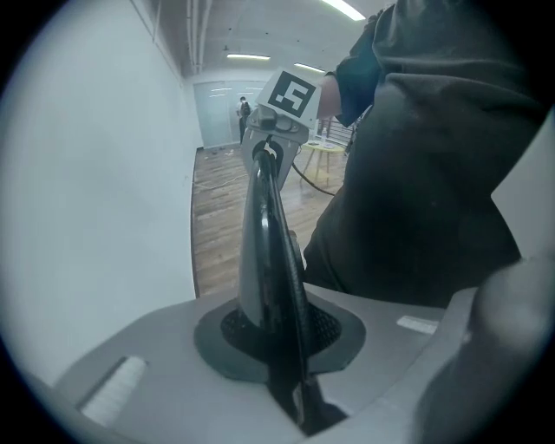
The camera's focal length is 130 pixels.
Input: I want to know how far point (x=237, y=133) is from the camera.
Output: Roughly 419.4 cm.
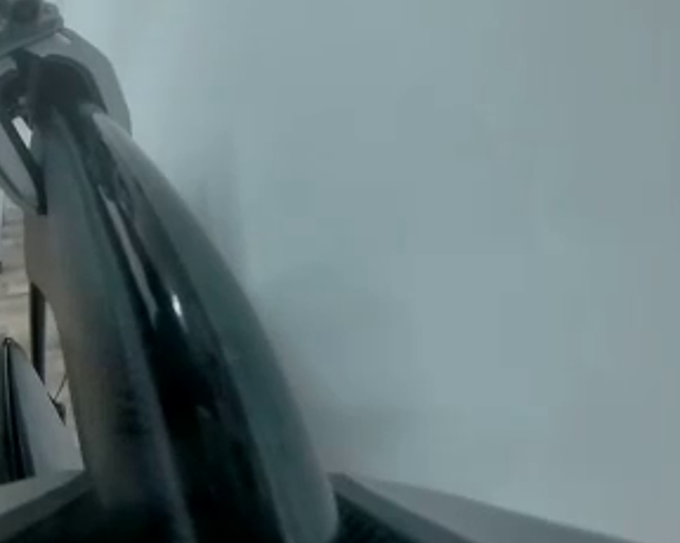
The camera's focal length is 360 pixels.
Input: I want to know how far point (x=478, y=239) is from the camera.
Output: Roughly 13.5 cm.
